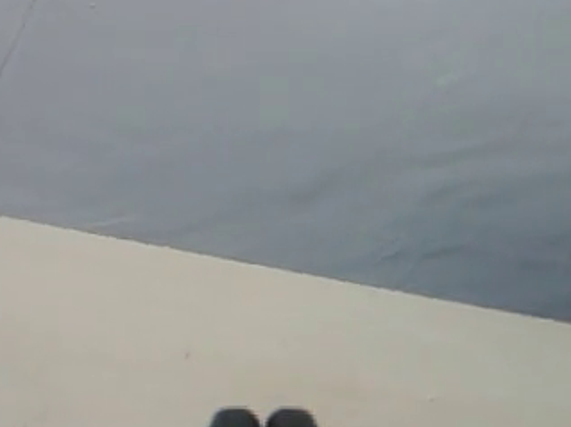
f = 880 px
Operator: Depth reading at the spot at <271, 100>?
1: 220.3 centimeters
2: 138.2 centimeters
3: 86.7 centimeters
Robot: 3: 86.7 centimeters
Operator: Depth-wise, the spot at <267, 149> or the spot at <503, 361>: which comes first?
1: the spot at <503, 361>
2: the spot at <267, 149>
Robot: 1: the spot at <503, 361>
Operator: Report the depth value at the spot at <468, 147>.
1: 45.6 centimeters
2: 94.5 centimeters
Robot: 2: 94.5 centimeters
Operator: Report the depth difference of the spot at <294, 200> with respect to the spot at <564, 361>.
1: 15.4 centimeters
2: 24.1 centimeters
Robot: 1: 15.4 centimeters
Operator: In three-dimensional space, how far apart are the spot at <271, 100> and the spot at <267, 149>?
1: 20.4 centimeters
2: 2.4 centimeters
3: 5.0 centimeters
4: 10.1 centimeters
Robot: 3: 5.0 centimeters
